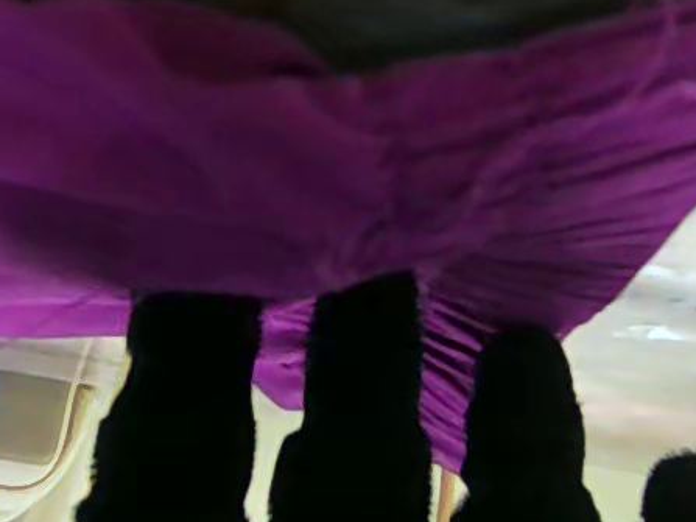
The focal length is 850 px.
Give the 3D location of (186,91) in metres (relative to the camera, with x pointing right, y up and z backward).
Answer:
(-0.018, 0.019, -0.096)

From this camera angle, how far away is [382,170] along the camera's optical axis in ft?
0.327

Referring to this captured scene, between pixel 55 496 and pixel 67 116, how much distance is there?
721mm

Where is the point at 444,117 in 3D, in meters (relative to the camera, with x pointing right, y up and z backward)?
(0.010, 0.015, -0.097)

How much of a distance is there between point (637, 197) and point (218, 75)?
0.051m

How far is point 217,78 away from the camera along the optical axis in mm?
96

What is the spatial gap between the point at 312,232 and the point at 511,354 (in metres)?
0.039

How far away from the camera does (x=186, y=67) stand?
9.6cm

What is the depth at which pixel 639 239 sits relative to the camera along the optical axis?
0.369 ft

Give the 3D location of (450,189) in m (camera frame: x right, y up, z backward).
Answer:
(0.012, 0.008, -0.102)

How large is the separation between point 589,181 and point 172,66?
0.049 meters

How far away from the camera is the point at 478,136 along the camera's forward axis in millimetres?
98

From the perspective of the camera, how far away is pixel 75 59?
95 mm

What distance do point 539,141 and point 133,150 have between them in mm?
46

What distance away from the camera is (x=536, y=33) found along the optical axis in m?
0.099

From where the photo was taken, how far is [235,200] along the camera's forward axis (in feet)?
0.339

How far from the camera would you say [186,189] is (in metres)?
0.103

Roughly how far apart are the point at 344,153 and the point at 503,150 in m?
0.018
